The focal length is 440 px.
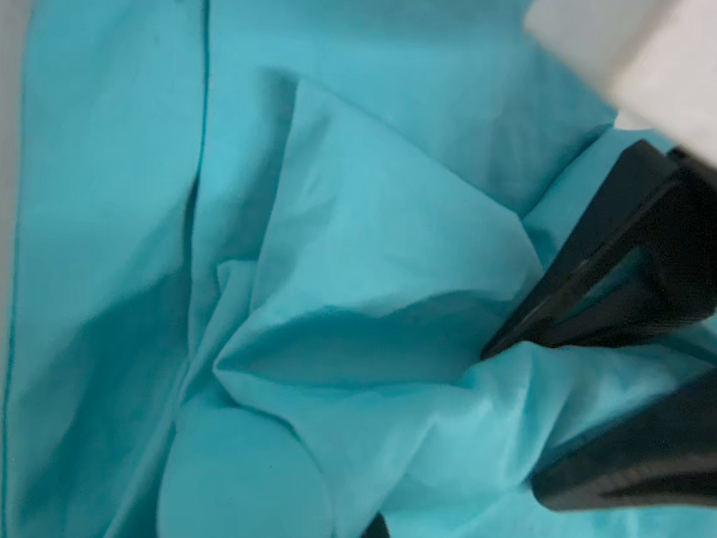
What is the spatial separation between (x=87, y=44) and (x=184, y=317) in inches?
2.43

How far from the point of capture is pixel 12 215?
0.092 m

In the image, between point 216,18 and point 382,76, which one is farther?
point 382,76

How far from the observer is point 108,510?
0.095 metres

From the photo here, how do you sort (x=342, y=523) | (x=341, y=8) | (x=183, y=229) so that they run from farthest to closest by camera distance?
(x=341, y=8), (x=183, y=229), (x=342, y=523)

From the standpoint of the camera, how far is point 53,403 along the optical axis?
0.302 ft

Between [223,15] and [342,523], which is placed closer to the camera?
[342,523]

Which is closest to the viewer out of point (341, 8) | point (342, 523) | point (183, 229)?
point (342, 523)

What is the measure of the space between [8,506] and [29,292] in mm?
41

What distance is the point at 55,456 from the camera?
0.092m

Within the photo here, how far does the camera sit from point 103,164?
0.097 metres

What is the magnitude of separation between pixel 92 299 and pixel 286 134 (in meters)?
0.060

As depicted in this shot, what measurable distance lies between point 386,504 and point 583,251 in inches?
3.62

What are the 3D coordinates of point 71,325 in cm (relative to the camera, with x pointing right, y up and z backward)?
(-6.2, -1.2, -9.3)

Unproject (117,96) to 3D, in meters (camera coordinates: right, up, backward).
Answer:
(-0.055, 0.037, -0.099)

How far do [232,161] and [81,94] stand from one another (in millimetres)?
35

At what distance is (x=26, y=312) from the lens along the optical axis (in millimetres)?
91

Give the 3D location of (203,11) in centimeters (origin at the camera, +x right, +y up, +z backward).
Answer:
(-3.8, 5.9, -10.9)

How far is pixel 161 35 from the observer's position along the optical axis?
0.104m

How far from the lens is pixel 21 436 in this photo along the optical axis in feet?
0.292

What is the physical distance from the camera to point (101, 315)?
96 mm
